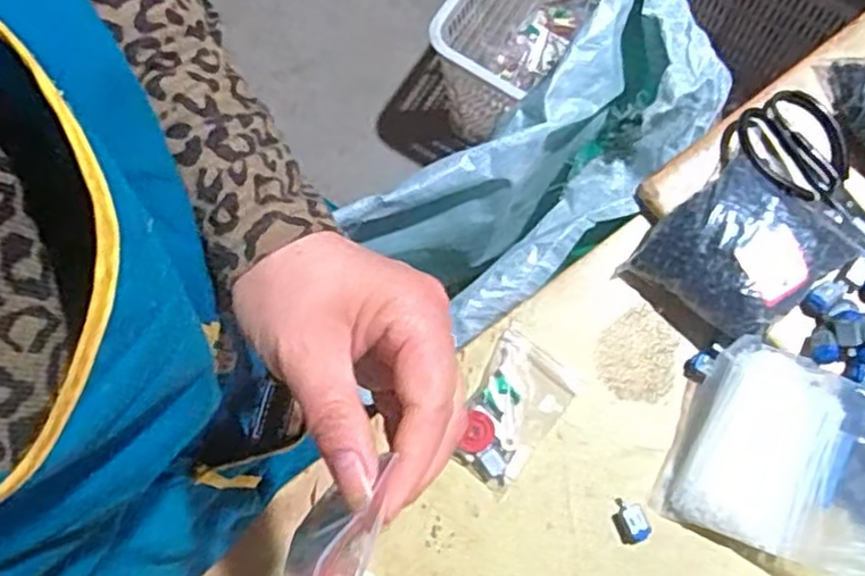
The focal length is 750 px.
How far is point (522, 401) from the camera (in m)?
0.613
